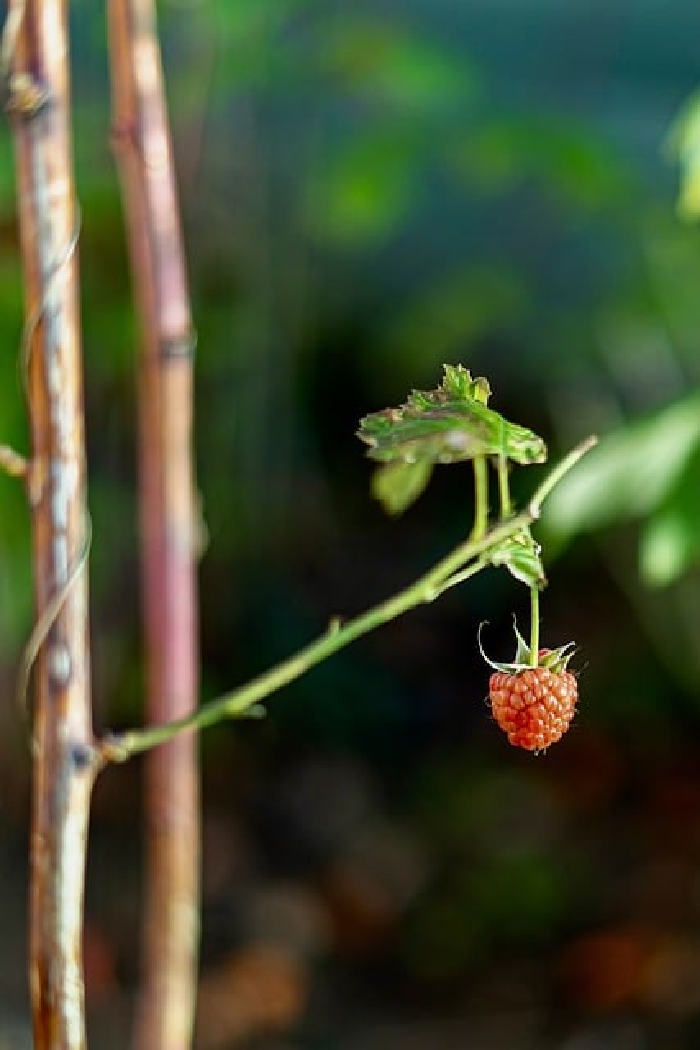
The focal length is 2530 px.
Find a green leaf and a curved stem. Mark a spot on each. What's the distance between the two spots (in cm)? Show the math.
Green leaf: at (448, 427), depth ≈ 46.3 cm
Curved stem: at (338, 630), depth ≈ 46.2 cm
Offset in the image plane ≈ 4.2 cm
Depth offset = 46.3 − 46.2 = 0.1 cm
Distance = √(offset in the image plane² + depth offset²) = √(4.2² + 0.1²) = 4.2 cm
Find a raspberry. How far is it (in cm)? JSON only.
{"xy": [533, 704], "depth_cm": 46.6}
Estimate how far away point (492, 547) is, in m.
0.457
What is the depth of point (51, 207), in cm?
53.3
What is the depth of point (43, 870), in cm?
51.0
